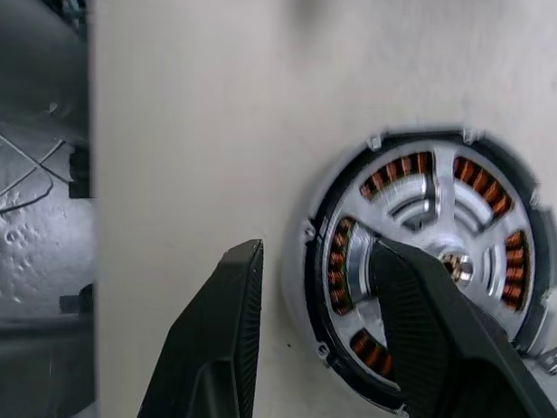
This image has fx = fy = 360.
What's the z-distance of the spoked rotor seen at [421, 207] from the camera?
11.2 cm
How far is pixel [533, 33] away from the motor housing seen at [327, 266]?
14.5 cm
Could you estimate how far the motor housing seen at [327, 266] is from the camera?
11.4 cm
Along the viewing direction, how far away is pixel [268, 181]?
13.0 cm
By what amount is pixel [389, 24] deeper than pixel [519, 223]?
2.3 cm
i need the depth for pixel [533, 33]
15.9 cm
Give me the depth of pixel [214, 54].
12.7 cm
